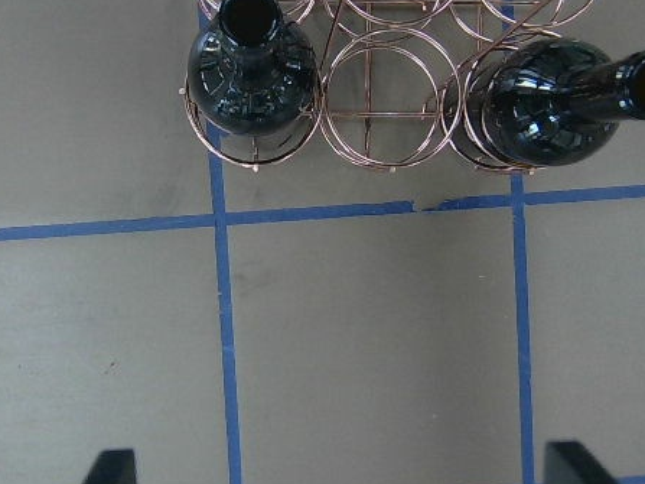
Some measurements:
**What distance is the spot at pixel [637, 29] from the camera at in m? Just the number.**
0.536

**What margin of depth does the spot at pixel [276, 83] have over the spot at pixel [273, 16] in m? Just the number.**
0.076

**what is distance of the spot at pixel [638, 36] to the camera
Use m. Just the number.**
0.536

**How long would a straight line from the spot at pixel [638, 36] to the spot at pixel [361, 233] be in m? Just the number.**
0.271

**Identify whichever of the spot at pixel [244, 16] and the spot at pixel [361, 233] lies farther from the camera.**
spot at pixel [361, 233]

**Tell me the distance from the viewpoint to the spot at pixel [489, 286]. Use m. Just the number.**
0.547

